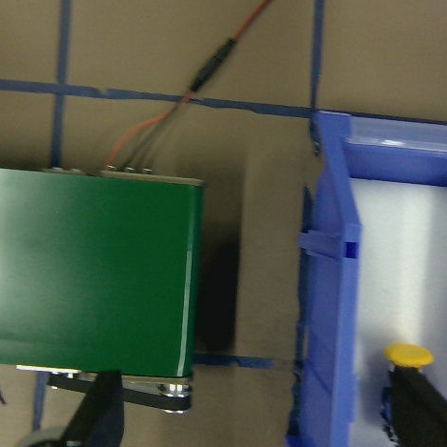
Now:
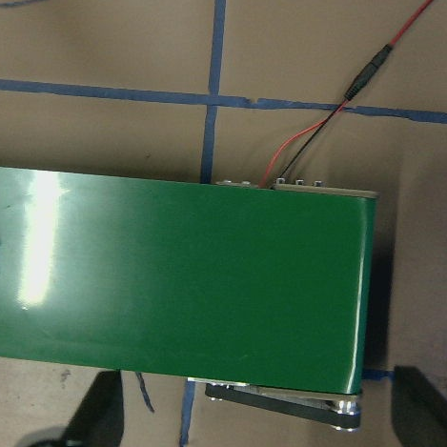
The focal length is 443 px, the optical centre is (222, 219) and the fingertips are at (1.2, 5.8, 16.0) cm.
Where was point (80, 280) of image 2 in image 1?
out of view
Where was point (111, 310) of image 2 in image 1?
out of view
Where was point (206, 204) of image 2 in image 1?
[31, 190]
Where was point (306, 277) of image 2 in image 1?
[135, 263]
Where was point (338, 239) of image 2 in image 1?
[166, 226]
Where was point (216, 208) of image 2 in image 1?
[42, 194]
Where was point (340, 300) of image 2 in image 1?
[168, 285]
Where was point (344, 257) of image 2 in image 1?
[171, 243]
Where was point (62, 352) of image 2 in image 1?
out of view
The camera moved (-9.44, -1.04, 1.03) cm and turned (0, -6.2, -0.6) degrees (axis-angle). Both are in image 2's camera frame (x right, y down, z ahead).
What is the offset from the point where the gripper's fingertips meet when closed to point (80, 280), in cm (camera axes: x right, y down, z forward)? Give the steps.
Same point in image 1: out of view, so can't triangulate
Depth by eye ~ 34.8 cm
Right of the camera = (x - centre x) * depth / focal length = (80 - 222) * 34.8 / 443 = -11.2 cm
Down from the camera = (y - centre y) * depth / focal length = (280 - 219) * 34.8 / 443 = 4.8 cm
From the fingertips = (right, down, depth) - fingertips = (-11.2, 4.8, 34.8) - (1.2, 5.8, 16.0) = (-12.4, -1.0, 18.8) cm
Between the fingers? no
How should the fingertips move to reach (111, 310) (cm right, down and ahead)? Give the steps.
Same point in image 1: out of view, so can't triangulate
Depth by eye ~ 34.6 cm
Right of the camera = (x - centre x) * depth / focal length = (111 - 222) * 34.6 / 443 = -8.7 cm
Down from the camera = (y - centre y) * depth / focal length = (310 - 219) * 34.6 / 443 = 7.1 cm
From the fingertips = (right, down, depth) - fingertips = (-8.7, 7.1, 34.6) - (1.2, 5.8, 16.0) = (-9.9, 1.3, 18.6) cm
Between the fingers? no
